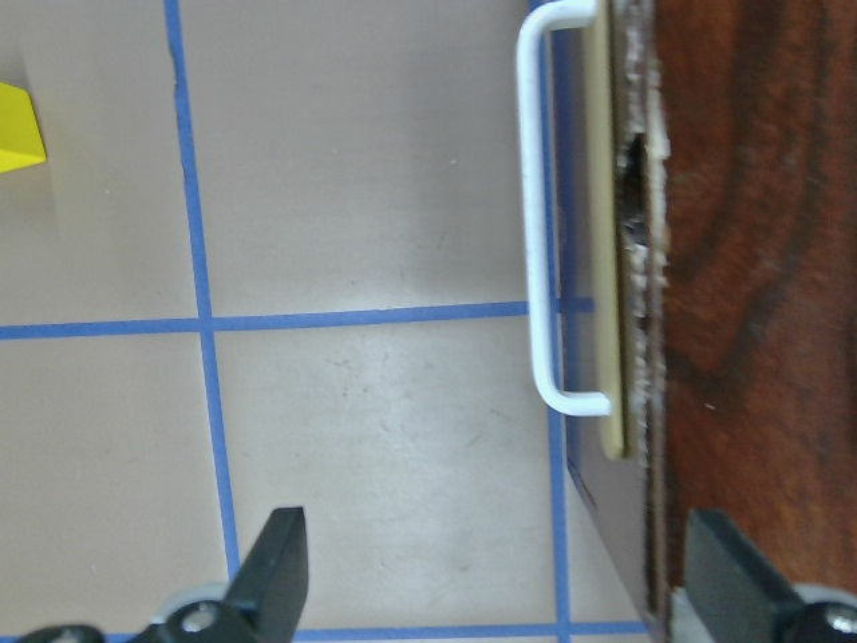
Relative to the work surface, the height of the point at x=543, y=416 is 0.0 inches.
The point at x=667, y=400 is 8.3 inches above the work surface.
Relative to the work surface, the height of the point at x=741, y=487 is 8.2 inches.
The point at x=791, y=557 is 8.2 inches above the work surface.
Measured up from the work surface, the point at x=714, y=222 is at 8.3 inches.
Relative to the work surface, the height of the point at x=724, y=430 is 8.2 inches.
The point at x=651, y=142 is 8.3 inches above the work surface.
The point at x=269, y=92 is 0.0 inches above the work surface.
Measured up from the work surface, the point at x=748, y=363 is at 8.2 inches.
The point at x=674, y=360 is 8.3 inches above the work surface.
